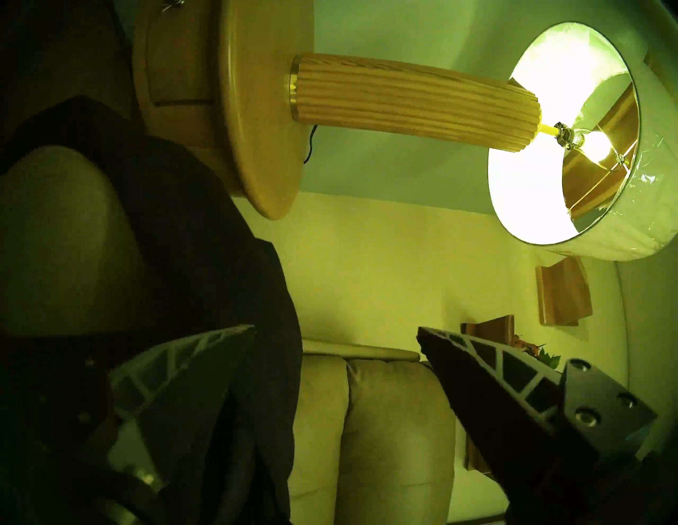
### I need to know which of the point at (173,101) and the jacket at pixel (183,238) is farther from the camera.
point at (173,101)

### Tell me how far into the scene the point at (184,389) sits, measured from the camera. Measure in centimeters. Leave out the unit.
6.6

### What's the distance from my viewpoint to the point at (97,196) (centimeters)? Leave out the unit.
10.4

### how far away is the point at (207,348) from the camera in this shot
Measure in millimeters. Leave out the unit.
80

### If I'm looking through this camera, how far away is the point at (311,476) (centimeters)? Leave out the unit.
42.7

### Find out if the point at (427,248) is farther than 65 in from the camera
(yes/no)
no

